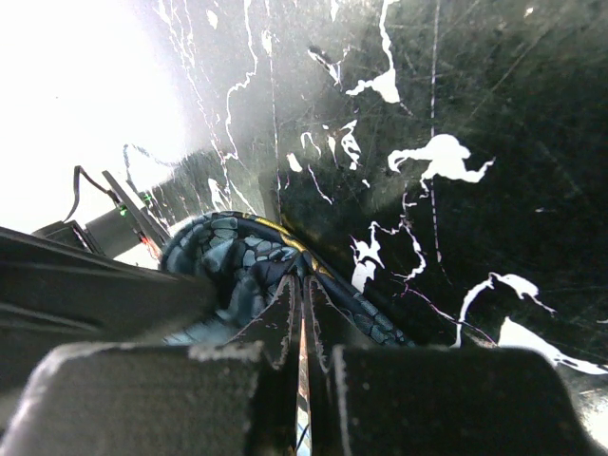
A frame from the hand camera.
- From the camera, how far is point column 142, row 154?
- It's about 30.0 cm away.
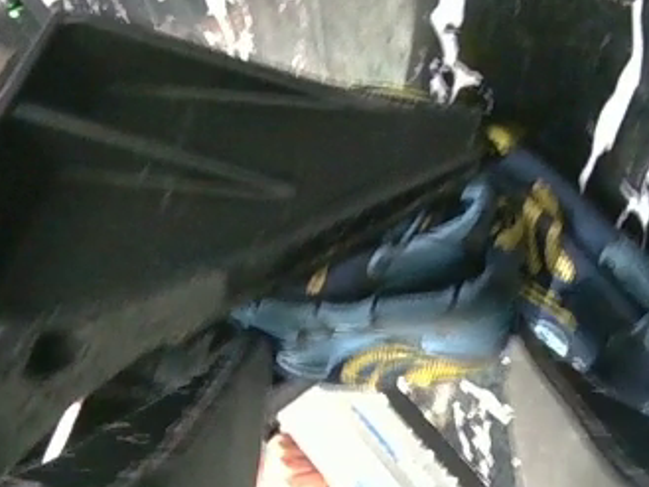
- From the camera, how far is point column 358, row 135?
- It's about 13.9 cm away.
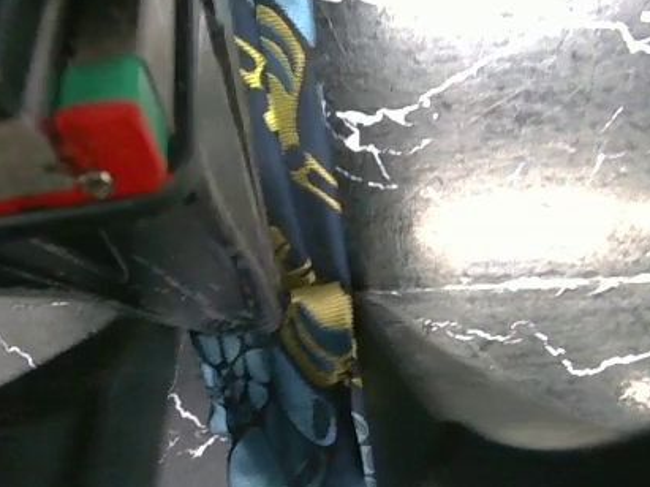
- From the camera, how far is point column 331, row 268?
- It's about 13.8 cm away.
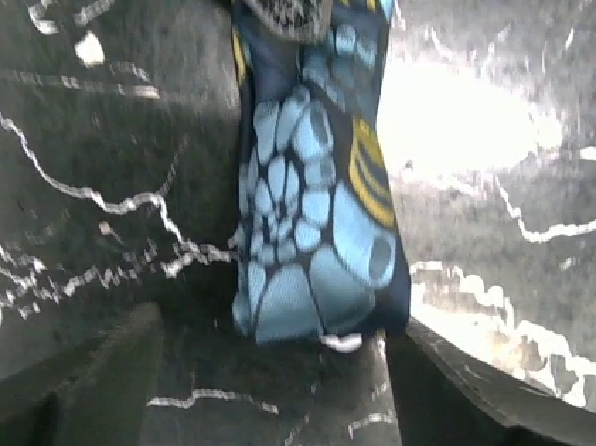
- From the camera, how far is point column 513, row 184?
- It's about 15.8 cm away.
